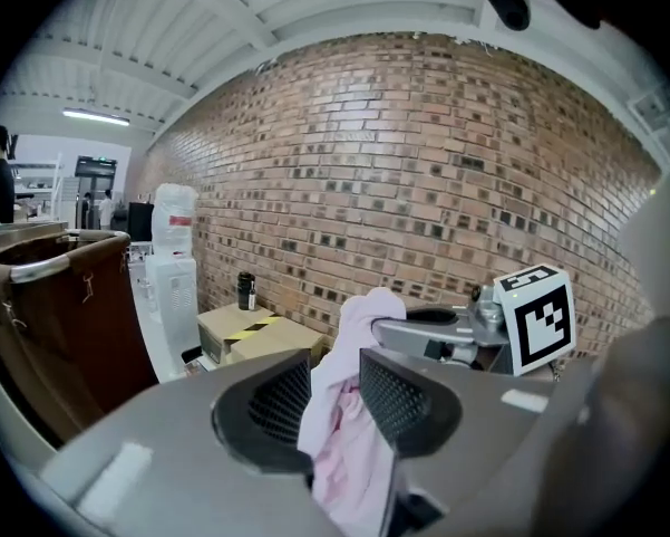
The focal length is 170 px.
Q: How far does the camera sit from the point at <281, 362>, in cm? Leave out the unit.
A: 7.2
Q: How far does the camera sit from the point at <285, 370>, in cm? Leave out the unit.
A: 6.8
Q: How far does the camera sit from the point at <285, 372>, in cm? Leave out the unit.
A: 6.8
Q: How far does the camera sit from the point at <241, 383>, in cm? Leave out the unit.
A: 4.9
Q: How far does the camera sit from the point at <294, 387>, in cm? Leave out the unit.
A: 7.4
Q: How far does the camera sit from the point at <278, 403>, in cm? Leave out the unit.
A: 6.0
